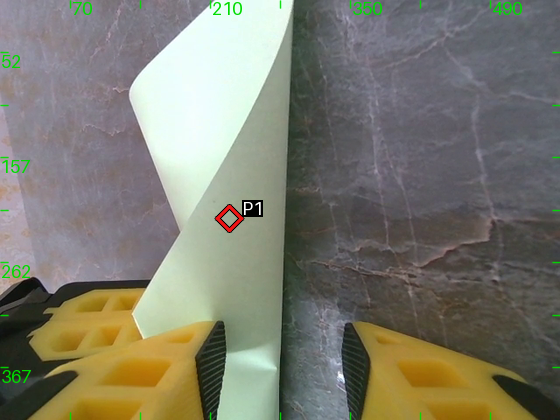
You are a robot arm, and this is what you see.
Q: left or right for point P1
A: Left.
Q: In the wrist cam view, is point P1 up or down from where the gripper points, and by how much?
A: Up by 0.031m.
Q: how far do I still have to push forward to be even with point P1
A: 0.010m.
